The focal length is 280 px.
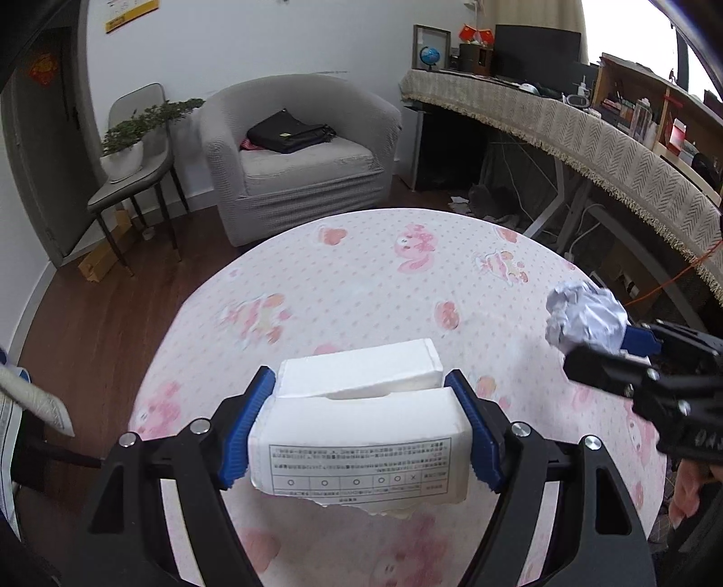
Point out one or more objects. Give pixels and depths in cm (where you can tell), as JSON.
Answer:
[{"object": "long cloth-covered desk", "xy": [565, 131], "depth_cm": 53.6}, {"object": "ball", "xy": [583, 316], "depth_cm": 10.4}, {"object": "potted plant", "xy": [127, 145]}, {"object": "grey armchair", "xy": [298, 167], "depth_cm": 84.3}, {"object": "pink-patterned round table", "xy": [362, 280], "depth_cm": 24.4}, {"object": "black bag", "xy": [289, 133], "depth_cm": 93.7}]

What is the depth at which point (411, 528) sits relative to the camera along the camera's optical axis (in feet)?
0.38

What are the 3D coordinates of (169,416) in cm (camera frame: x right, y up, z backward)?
(-13.6, -8.4, -15.1)

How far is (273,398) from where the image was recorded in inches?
3.92

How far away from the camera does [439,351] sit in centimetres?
19.7

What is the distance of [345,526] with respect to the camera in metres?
0.12

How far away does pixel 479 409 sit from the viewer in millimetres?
82

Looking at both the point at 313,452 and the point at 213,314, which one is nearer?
the point at 313,452

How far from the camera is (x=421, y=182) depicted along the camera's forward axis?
1437 millimetres

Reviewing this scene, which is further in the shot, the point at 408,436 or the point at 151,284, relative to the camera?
the point at 151,284

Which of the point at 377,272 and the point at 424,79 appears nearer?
the point at 377,272

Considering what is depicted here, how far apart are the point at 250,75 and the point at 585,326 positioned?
60.39 inches

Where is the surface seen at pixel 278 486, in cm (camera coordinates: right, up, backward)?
(-2.7, -6.1, -7.3)

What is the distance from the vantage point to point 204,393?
167 mm

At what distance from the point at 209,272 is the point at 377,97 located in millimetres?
960

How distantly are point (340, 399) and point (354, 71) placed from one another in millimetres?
1586

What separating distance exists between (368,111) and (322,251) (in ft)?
2.92

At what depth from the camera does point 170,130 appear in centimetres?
97.7
